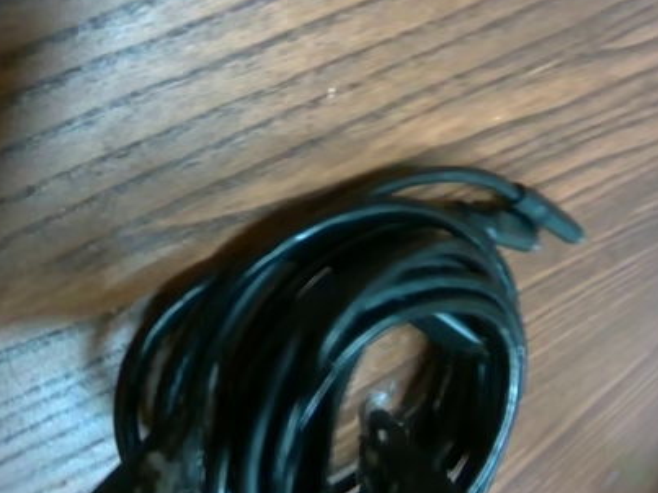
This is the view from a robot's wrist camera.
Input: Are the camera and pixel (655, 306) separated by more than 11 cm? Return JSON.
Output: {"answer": true}
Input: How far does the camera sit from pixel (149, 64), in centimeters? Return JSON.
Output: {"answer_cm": 8.8}
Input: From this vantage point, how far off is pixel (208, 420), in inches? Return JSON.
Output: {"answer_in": 4.1}
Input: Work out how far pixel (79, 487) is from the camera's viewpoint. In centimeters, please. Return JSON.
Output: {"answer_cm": 11.3}
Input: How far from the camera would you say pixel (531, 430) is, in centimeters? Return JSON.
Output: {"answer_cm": 23.1}
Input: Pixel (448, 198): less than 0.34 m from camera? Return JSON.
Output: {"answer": true}
